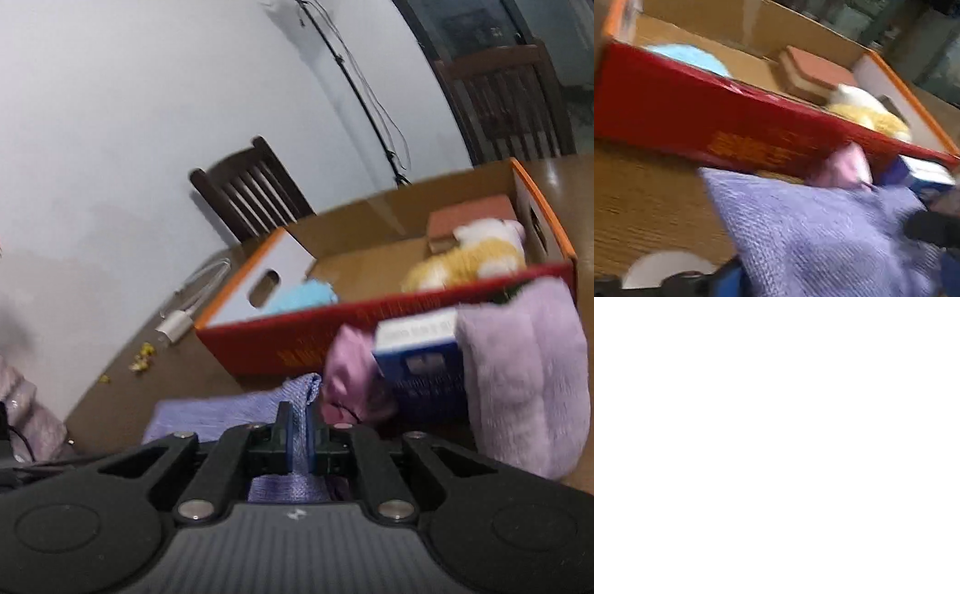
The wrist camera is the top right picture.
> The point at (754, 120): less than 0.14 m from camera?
Nope
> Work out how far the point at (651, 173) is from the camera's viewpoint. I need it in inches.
9.6 in from the camera.
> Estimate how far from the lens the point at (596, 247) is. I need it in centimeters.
It's 18.2 cm away.
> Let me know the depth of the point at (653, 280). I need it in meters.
Close to 0.152 m.
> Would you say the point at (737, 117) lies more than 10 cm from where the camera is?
Yep
